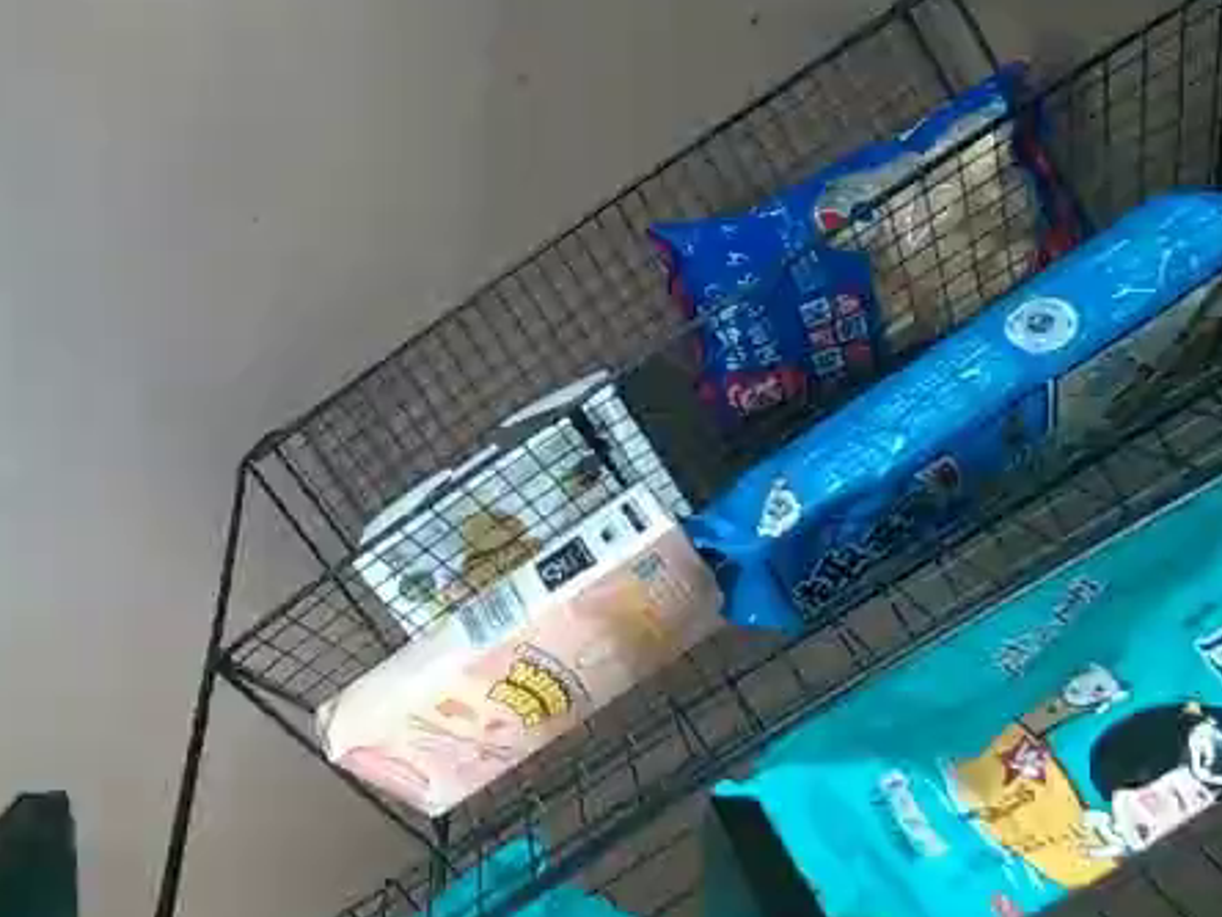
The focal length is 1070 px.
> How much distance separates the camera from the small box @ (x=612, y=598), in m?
0.38 metres
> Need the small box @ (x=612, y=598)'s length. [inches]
6 inches
